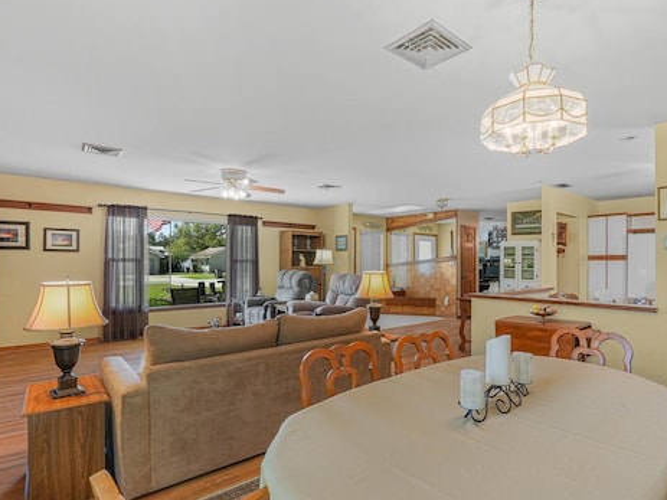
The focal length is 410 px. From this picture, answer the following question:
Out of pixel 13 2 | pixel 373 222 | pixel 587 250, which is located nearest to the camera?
pixel 13 2

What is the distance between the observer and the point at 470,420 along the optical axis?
1.41m

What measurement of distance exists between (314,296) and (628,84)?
225 inches

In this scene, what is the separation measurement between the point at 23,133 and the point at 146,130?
3.82 feet

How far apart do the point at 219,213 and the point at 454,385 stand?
6883 mm

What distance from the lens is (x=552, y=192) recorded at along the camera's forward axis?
587 cm

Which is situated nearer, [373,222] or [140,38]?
[140,38]

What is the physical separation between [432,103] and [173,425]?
2700mm

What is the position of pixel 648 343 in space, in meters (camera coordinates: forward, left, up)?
(3.18, -2.69, -0.80)

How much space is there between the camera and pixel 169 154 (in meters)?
4.74

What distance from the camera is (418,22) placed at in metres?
1.96

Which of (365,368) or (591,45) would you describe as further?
(365,368)

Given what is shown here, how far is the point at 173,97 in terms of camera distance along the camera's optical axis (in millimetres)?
3089

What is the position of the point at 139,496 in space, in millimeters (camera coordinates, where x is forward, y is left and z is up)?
(2344, 1044, -1348)

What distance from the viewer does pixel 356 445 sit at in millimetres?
1262

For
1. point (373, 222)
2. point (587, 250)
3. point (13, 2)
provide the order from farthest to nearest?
point (373, 222)
point (587, 250)
point (13, 2)

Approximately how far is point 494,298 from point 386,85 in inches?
113

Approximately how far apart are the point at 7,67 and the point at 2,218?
454 cm

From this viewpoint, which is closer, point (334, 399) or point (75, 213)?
point (334, 399)

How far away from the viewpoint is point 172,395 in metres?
2.42

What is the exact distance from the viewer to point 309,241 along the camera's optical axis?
8.94m

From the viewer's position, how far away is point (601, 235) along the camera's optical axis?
6571 mm

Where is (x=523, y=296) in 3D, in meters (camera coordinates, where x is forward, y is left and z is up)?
(4.51, -2.22, -0.54)
